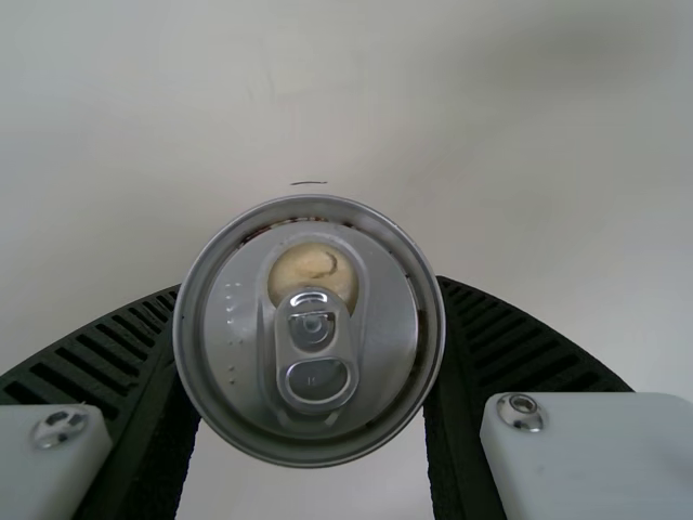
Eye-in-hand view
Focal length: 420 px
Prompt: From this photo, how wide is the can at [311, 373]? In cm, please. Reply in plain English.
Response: Somewhere near 6.0 cm.

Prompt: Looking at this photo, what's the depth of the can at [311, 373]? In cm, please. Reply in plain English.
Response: Close to 9.0 cm.

